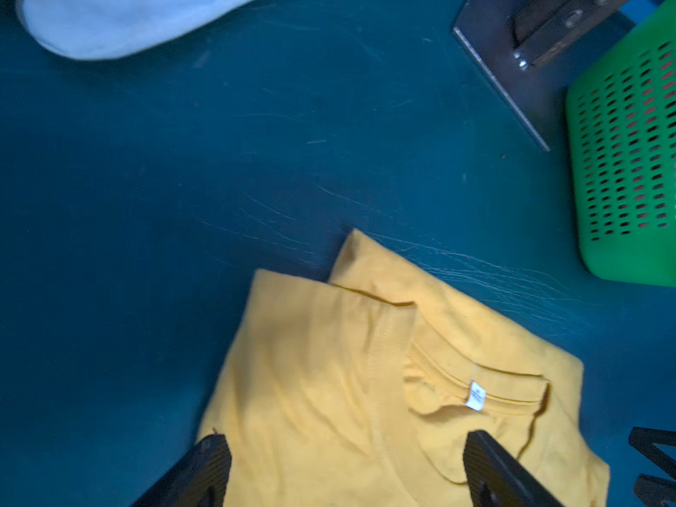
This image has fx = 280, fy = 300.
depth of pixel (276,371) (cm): 14.6
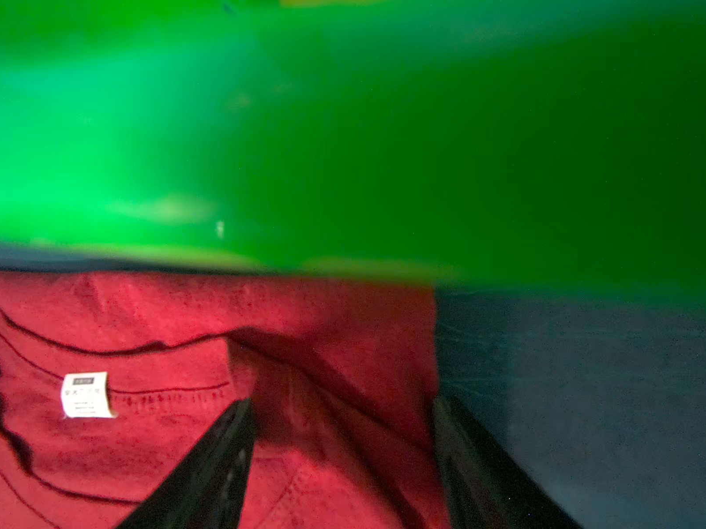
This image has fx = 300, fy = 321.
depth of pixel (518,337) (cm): 10.3
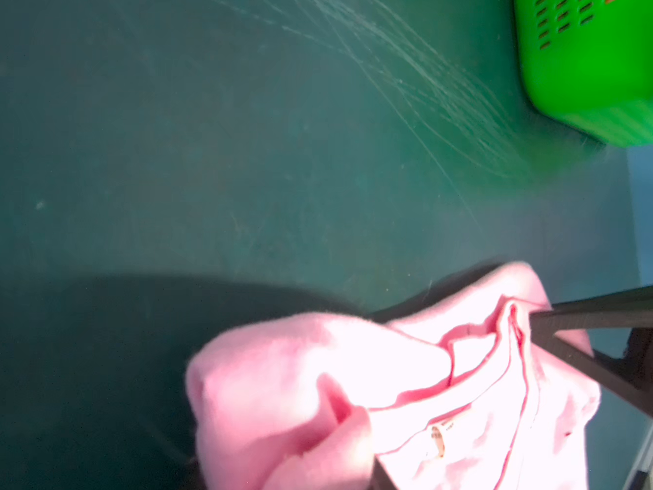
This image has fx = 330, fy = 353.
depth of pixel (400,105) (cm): 15.9
